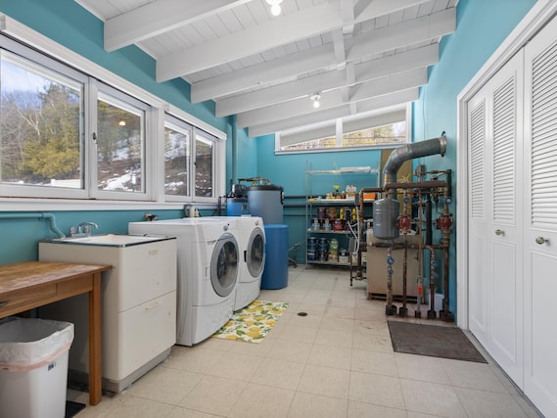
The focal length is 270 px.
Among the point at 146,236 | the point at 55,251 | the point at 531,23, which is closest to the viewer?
the point at 531,23

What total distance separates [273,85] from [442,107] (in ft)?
6.88

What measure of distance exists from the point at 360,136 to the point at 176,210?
11.6 ft

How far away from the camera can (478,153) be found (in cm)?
216

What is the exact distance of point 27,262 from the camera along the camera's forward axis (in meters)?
1.64

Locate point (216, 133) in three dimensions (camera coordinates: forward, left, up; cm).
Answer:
(393, 88, 108)

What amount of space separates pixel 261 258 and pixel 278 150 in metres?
2.78

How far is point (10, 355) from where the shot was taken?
3.88ft

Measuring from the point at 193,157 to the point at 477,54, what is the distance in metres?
3.08

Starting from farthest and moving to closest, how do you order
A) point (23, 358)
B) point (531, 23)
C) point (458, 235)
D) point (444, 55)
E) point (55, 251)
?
point (444, 55) → point (458, 235) → point (55, 251) → point (531, 23) → point (23, 358)

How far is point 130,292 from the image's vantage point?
1577mm

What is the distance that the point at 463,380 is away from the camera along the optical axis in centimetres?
167

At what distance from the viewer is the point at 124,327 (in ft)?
5.09

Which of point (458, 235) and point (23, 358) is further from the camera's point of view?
point (458, 235)

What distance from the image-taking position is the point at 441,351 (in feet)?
6.55

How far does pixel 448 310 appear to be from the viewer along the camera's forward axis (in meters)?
2.52

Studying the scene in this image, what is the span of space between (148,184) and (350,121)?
379cm

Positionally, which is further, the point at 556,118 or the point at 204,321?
the point at 204,321

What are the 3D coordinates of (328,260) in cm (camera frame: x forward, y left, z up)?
(471, -87, -90)

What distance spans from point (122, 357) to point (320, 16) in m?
2.87

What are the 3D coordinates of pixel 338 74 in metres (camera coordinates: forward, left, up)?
(3.51, -0.77, 1.73)

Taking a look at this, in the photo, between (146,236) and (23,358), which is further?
(146,236)

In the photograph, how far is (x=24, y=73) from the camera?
1783 millimetres
